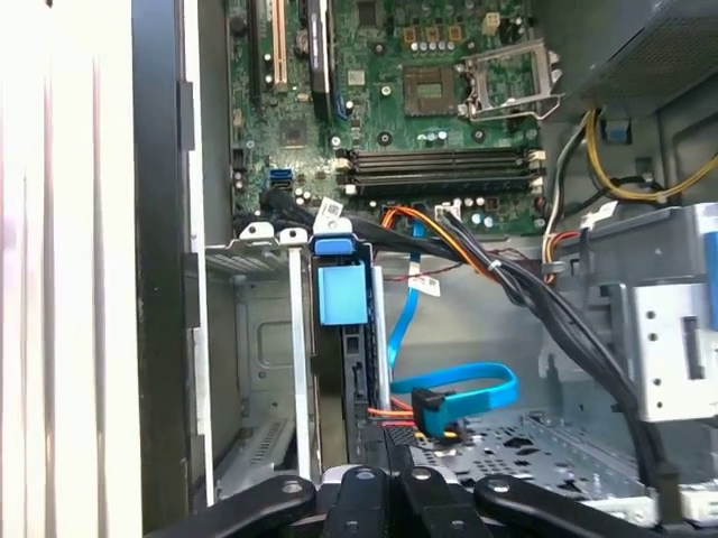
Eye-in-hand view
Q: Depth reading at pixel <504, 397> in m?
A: 0.160 metres
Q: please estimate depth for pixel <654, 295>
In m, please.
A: 0.200 metres
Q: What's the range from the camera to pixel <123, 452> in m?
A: 0.342 metres
